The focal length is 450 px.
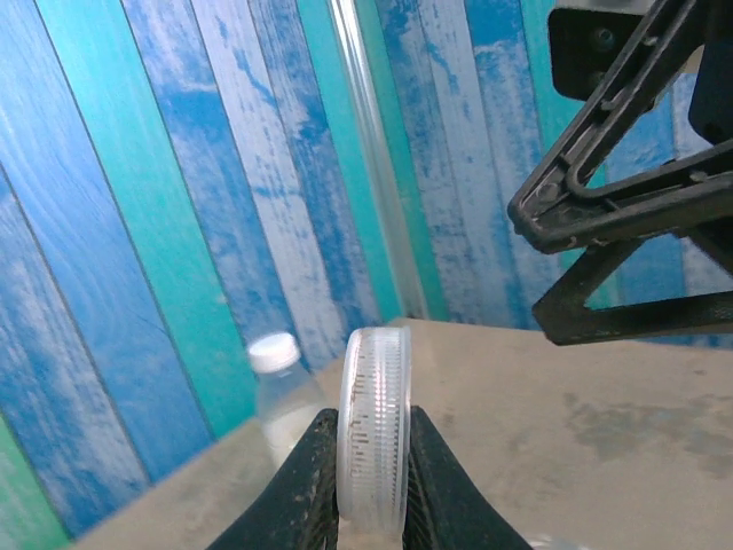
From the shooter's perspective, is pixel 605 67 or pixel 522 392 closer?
pixel 605 67

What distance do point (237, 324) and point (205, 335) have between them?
0.169ft

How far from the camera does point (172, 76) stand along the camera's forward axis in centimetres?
60.2

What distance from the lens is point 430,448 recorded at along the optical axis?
0.074m

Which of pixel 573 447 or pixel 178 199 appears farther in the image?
pixel 178 199

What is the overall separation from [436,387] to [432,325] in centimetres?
21.1

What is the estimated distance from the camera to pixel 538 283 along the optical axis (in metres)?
0.739

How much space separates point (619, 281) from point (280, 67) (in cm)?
62.3

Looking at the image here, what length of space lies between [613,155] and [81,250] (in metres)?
0.684

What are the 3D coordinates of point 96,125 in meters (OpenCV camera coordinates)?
(-0.331, -0.183, 0.539)

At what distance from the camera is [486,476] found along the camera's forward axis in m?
0.443

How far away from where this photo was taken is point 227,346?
65.9cm

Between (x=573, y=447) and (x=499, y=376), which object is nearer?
(x=573, y=447)

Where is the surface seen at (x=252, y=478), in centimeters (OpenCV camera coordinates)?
(-13.8, 24.1, 52.9)

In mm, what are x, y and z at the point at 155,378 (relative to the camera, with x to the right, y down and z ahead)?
(-281, 136, 585)

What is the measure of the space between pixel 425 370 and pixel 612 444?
280mm

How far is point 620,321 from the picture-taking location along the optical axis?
0.453 feet

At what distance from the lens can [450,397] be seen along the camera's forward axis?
0.589 m

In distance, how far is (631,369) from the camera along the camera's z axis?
0.545 metres

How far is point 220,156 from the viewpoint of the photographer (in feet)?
2.145

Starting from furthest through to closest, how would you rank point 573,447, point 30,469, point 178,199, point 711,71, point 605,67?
point 178,199 > point 30,469 > point 573,447 > point 605,67 > point 711,71

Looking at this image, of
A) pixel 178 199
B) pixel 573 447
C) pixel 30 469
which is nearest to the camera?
pixel 573 447

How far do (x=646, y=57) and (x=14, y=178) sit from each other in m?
0.595
